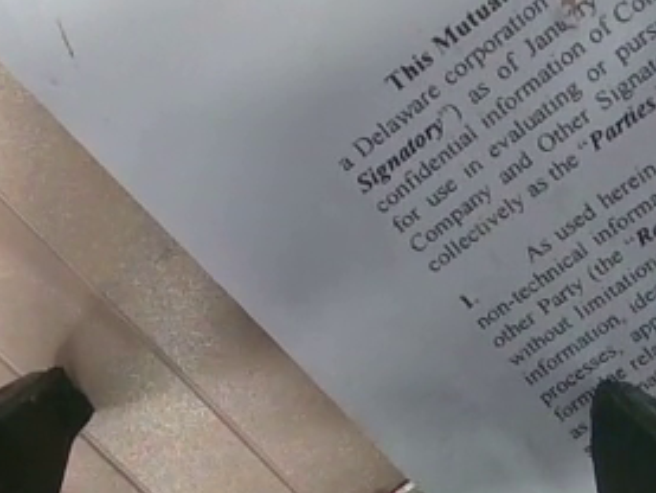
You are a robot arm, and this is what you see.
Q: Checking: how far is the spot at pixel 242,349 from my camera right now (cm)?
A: 14.8
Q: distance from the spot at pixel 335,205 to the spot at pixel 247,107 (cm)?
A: 1.9
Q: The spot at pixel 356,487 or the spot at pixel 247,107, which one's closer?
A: spot at pixel 247,107
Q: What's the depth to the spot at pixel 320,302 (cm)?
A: 14.5
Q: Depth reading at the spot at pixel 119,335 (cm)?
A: 14.8
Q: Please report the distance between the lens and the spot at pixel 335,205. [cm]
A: 13.9
